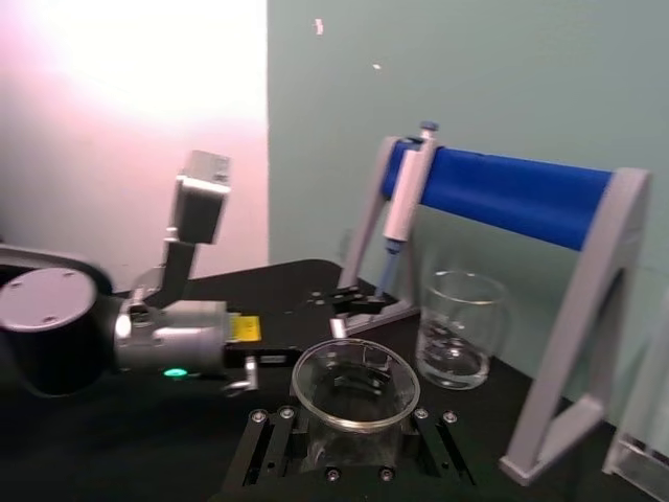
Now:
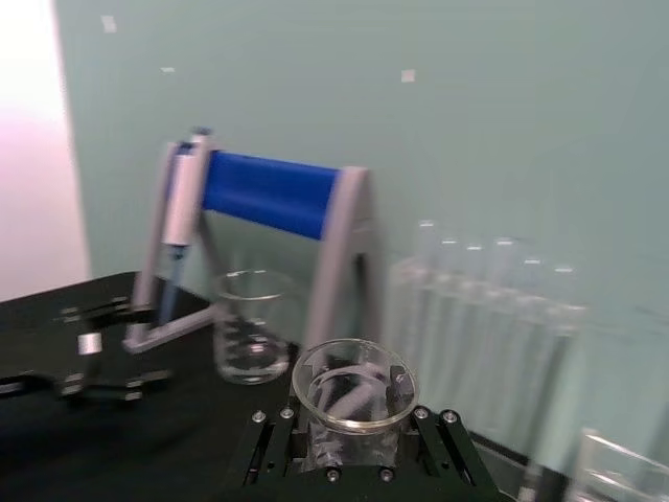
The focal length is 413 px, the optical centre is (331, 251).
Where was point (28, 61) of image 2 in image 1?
[244, 65]
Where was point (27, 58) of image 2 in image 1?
[244, 63]
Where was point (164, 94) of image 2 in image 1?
[370, 91]
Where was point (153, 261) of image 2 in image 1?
[360, 253]
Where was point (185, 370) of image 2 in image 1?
hidden
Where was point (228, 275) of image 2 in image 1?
[437, 274]
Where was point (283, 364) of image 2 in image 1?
[482, 376]
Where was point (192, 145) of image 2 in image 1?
[420, 141]
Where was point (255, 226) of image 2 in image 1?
[457, 226]
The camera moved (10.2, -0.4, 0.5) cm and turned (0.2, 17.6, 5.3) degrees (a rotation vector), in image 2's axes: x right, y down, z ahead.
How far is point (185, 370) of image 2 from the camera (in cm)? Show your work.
In image 1: hidden, so can't triangulate
Depth ≈ 51.0 cm
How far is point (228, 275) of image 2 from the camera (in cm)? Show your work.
In image 1: (437, 274)
Lens distortion: small
With the camera's turn undone = (437, 274) rotated by (-0.2, -17.6, -5.3) degrees = (310, 271)
Shift in x = 310 - 228 = 82 px
Pixels from centre = 310 - 331 = -21 px
Depth = (focal length × move right - pixels from centre × move ahead) / shift = (413 × 10.2 - (-21) × 0.5) / 82 = (4212.6 - (-10.5)) / 82 = 4223.1 / 82 = 51.5 cm
